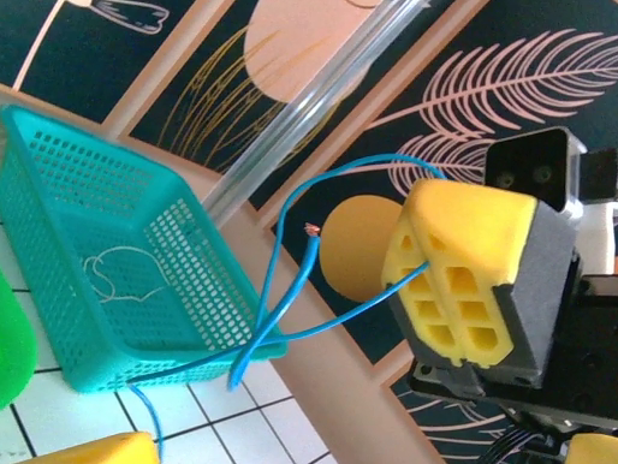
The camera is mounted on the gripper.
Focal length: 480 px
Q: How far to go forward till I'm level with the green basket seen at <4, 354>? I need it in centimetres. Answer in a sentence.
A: Depth-wise, along the approach, the green basket seen at <4, 354> lies in front of the fingers by 20.0 cm.
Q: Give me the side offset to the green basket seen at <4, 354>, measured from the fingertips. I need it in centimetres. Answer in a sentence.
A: The sideways correction needed to align the end effector with the green basket seen at <4, 354> is 24.4 cm left.
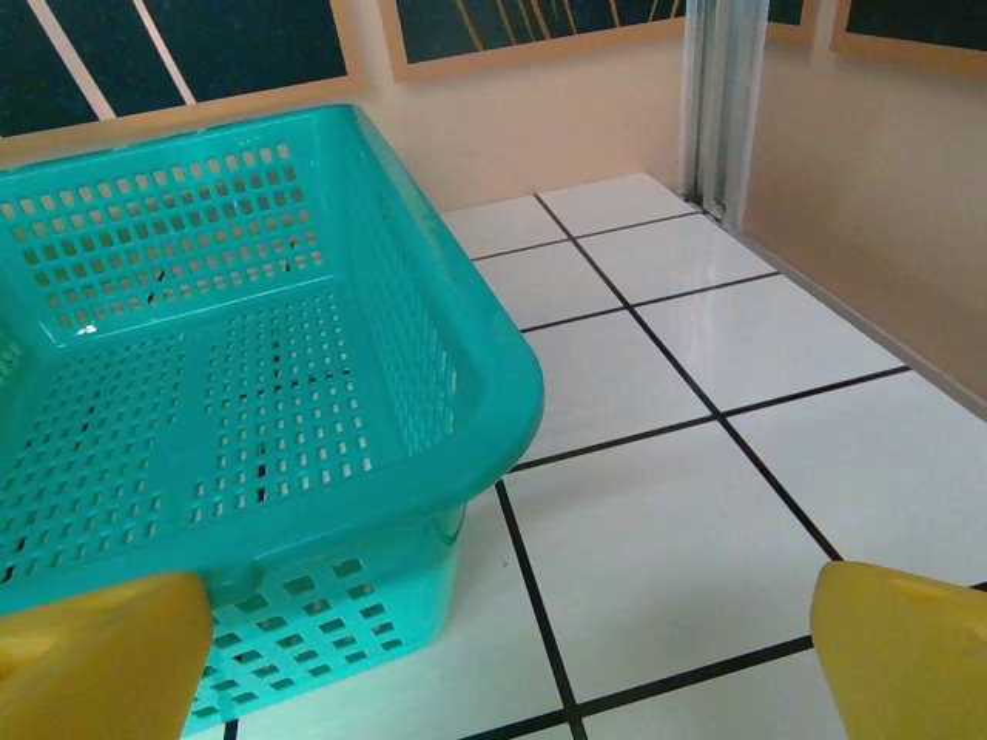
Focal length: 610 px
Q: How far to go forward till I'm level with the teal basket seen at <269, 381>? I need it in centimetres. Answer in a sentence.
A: Depth-wise, along the approach, the teal basket lies in front of the fingers by 21.8 cm.
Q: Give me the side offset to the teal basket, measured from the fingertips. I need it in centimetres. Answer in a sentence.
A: The sideways correction needed to align the end effector with the teal basket is 12.1 cm left.
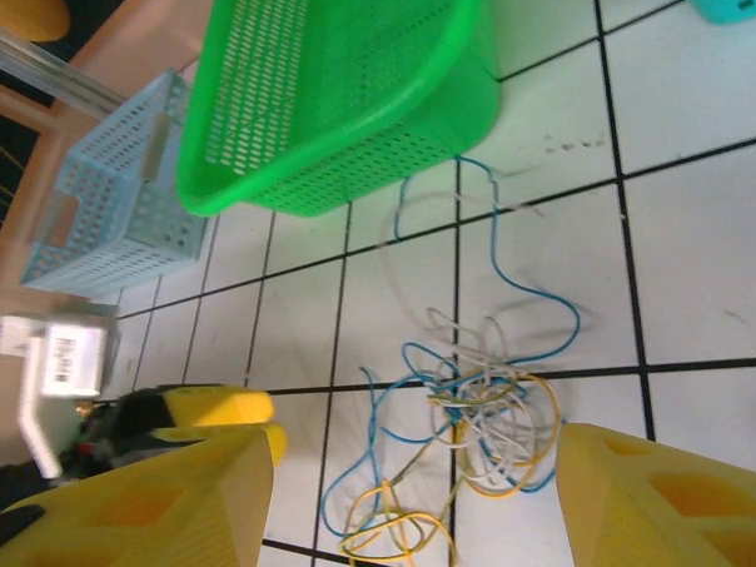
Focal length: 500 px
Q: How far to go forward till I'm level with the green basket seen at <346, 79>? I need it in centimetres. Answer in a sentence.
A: Depth-wise, along the approach, the green basket lies in front of the fingers by 40.9 cm.
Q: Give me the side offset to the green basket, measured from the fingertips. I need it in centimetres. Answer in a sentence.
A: The sideways correction needed to align the end effector with the green basket is 5.3 cm left.
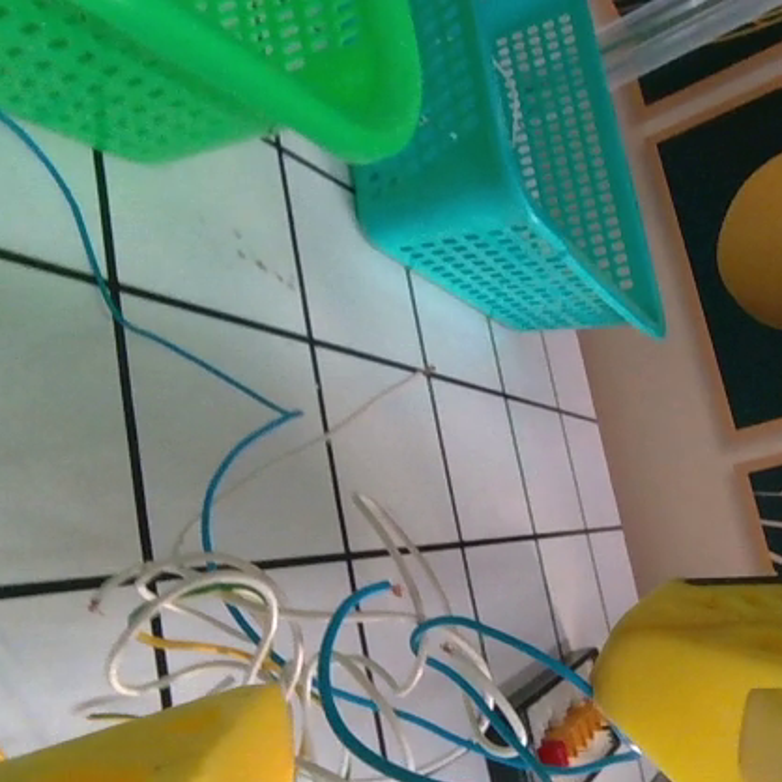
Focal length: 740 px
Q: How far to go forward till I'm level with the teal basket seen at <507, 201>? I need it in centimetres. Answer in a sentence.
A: Depth-wise, along the approach, the teal basket seen at <507, 201> lies in front of the fingers by 28.2 cm.
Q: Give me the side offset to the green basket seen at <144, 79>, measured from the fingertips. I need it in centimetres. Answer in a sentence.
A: The sideways correction needed to align the end effector with the green basket seen at <144, 79> is 10.2 cm left.
